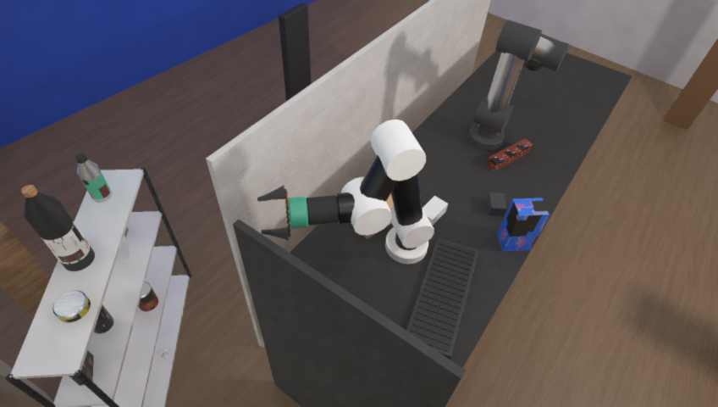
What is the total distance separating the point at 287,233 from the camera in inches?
43.65

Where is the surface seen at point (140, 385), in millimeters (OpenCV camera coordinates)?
(-763, 635, 1609)

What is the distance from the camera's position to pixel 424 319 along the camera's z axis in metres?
1.234

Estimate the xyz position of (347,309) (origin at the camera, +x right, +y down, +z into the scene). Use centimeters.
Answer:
(-2.4, 22.7, 98.4)

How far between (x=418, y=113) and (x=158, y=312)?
4.664ft

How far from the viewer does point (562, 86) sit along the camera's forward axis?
79.12 inches

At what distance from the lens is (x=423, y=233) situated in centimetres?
128.3

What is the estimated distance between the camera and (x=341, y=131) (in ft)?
5.368

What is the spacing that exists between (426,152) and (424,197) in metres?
0.228

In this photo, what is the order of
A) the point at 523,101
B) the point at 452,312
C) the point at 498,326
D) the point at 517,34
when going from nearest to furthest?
1. the point at 452,312
2. the point at 517,34
3. the point at 523,101
4. the point at 498,326

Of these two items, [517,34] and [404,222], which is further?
[517,34]

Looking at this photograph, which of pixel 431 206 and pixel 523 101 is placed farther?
pixel 523 101

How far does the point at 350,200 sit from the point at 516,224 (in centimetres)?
52.6

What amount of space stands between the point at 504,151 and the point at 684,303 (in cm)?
135.3

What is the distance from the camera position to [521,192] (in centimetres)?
158.2

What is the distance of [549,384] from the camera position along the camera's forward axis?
6.304ft

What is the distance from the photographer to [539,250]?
237.6cm

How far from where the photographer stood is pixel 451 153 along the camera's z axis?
1.695 m

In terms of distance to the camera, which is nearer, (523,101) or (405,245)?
(405,245)

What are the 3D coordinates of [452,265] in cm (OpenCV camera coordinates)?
(27.5, 18.3, 135.0)

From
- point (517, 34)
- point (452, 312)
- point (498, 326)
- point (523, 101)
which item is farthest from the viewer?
point (498, 326)

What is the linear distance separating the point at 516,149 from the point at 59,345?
5.055 feet

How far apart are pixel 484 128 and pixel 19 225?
91.27 inches
